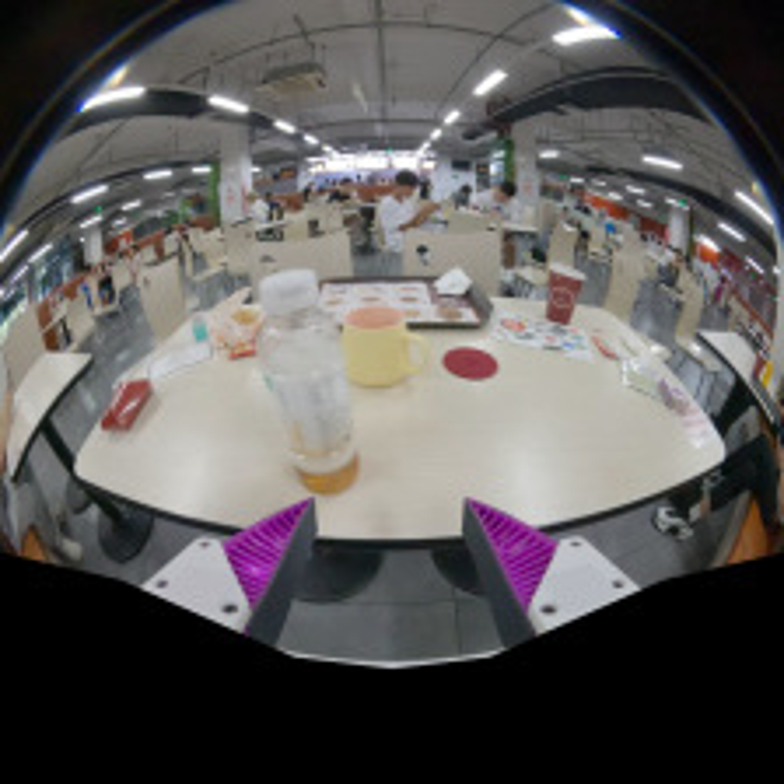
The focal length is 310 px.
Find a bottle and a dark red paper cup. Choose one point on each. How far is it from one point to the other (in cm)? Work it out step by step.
Bottle: pixel (299, 351), depth ≈ 19.6 cm
Dark red paper cup: pixel (565, 281), depth ≈ 54.5 cm
Gap across the image ≈ 47.6 cm
Depth gap = 54.5 − 19.6 = 34.9 cm
Total distance = √(gap across the image² + depth gap²) = √(47.6² + 34.9²) = 59.0 cm
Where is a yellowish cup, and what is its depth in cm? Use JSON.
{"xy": [376, 341], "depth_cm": 38.5}
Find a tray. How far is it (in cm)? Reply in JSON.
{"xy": [481, 302], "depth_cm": 62.0}
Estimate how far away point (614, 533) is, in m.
0.891
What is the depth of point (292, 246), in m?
0.874
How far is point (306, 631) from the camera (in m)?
0.701
